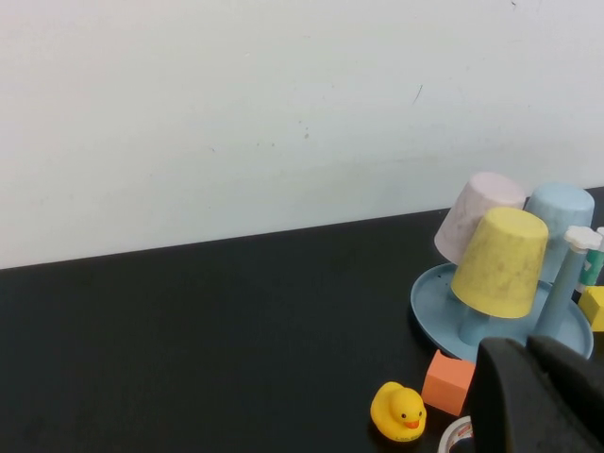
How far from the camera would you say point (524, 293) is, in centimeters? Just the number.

52.8

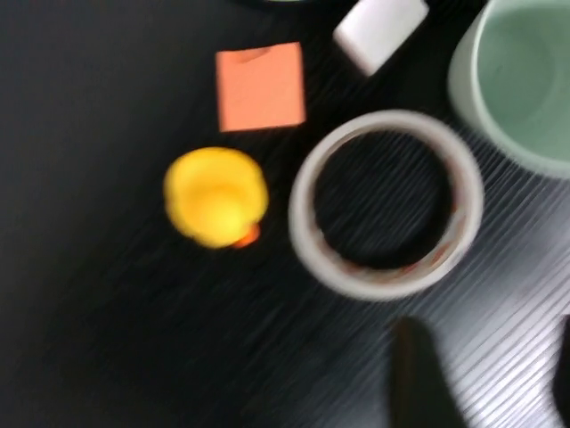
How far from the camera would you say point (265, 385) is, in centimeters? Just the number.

29.3

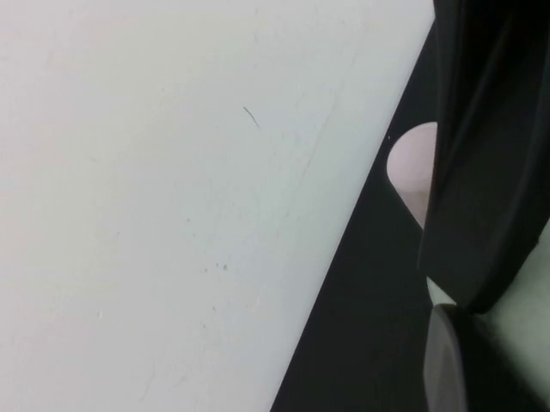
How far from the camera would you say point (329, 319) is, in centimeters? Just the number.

57.2

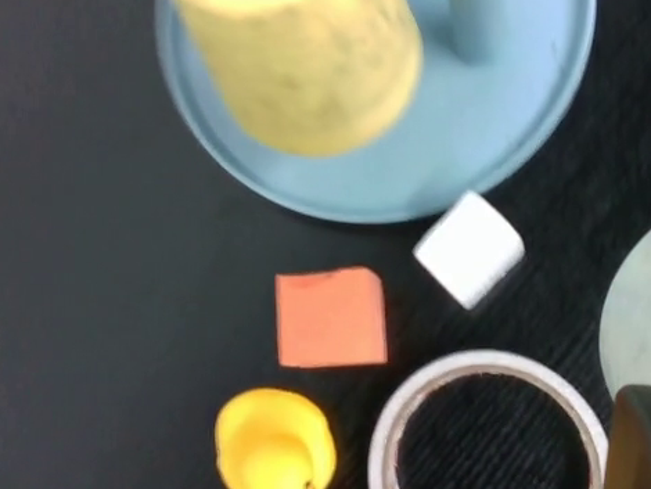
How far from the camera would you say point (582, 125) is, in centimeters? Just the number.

36.3

